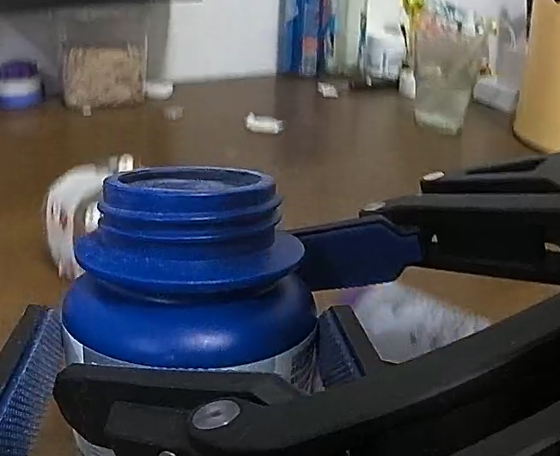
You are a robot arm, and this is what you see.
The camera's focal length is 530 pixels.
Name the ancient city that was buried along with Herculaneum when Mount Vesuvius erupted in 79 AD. Pompeii was buried along with Herculaneum in that eruption.
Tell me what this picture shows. A black gripper surrounds an open blue bottle with a threaded neck, with a brown surface behind it holding a clear cup, containers and other small items.
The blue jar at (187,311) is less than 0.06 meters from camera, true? No.
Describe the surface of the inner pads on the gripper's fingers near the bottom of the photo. Ridged, with fine parallel lines
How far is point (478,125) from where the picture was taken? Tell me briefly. 0.621 meters or so.
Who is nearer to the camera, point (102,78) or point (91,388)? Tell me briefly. The closer one is point (91,388).
